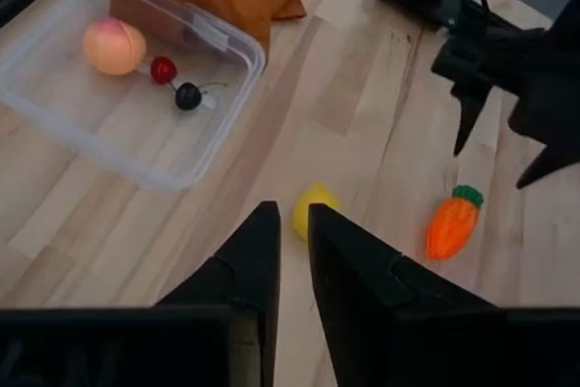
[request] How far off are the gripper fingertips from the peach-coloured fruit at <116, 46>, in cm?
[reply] approx 30.8 cm
